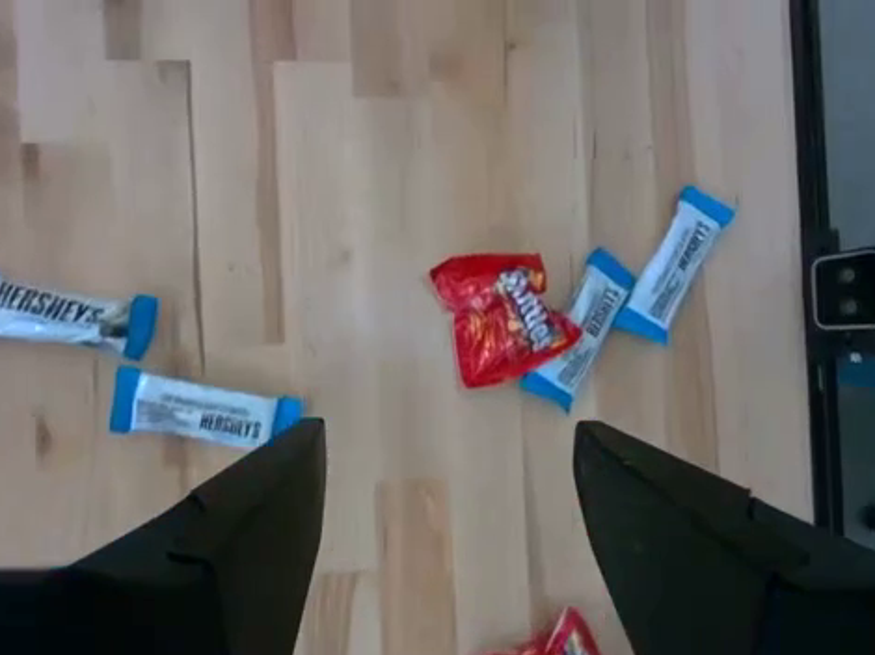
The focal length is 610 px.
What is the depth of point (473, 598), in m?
0.343
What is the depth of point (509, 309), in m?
0.322
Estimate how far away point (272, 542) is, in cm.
7.3
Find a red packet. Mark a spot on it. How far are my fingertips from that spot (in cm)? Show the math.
Where the fingertips would meet: at (454, 446), depth ≈ 11.0 cm
Red packet: at (501, 319), depth ≈ 32.5 cm
Ahead = object depth − fingertip depth = 32.5 − 11.0 = 21.5 cm
Right of the fingertips ≈ 4.6 cm
Down from the fingertips ≈ -3.1 cm
Straight-line distance = √(ahead² + right² + down²) = √(21.5² + 4.6² + (-3.1)²) = 22.2 cm
